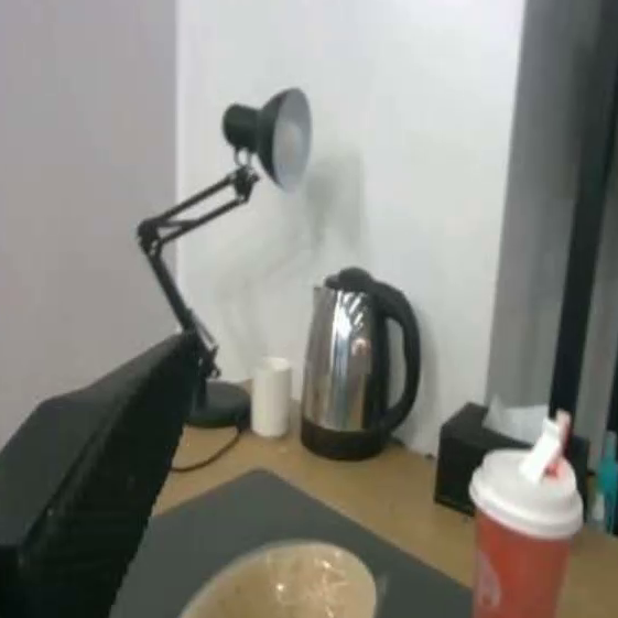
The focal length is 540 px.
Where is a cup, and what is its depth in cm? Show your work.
Position in the image: (528, 521)
Edges: (475, 575), (564, 575)
Apparent span = 564 - 475 = 89 px
Physical span ≈ 6.9 cm
Depth = focal length · physical span / apparent span = 540 · 6.9 / 89 = 41.9 cm
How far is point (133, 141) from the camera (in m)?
1.221
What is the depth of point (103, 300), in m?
1.266
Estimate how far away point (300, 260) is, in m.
1.111
